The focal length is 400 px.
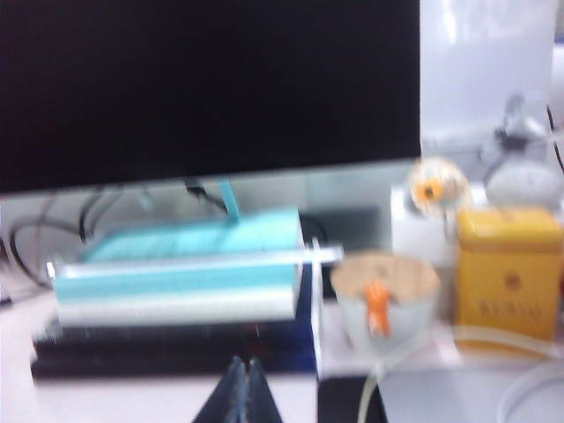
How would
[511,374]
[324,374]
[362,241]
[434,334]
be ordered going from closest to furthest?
[511,374]
[324,374]
[434,334]
[362,241]

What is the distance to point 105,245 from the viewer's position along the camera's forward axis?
19.41 inches

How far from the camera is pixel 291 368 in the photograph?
1.237 ft

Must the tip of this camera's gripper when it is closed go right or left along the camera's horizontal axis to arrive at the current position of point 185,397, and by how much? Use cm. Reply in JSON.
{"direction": "left", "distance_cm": 8.5}

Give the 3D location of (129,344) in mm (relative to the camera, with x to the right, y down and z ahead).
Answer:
(-155, 132, 397)

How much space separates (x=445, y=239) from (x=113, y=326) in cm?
35.3

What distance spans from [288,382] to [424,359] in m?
0.132

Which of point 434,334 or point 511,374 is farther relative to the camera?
point 434,334

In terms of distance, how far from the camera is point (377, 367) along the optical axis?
38.2cm

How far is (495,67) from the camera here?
53.0 centimetres

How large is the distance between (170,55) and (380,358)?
35.5 cm

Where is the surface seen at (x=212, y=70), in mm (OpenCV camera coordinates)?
(-72, -136, 392)

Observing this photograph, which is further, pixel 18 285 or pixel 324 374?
pixel 18 285

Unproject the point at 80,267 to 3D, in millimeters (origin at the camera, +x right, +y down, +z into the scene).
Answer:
(-220, 61, 429)

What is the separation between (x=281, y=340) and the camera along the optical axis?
0.381 metres

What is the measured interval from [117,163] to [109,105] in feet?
0.200

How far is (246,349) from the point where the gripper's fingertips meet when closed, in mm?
306

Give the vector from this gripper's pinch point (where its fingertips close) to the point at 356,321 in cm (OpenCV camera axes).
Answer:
(7.4, 6.7, 28.0)

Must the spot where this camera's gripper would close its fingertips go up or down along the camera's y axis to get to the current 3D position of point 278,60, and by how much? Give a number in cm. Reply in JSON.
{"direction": "up", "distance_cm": 18.1}

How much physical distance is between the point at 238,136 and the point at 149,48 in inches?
4.61

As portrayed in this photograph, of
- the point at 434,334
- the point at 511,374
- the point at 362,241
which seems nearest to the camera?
the point at 511,374

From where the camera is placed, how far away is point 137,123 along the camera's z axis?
1.362 feet

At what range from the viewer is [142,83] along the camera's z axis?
1.312 feet

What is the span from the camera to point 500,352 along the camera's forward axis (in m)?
0.376

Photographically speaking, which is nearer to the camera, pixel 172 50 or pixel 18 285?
pixel 172 50

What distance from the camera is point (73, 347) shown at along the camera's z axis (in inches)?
15.85

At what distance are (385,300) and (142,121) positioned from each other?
29.6 cm
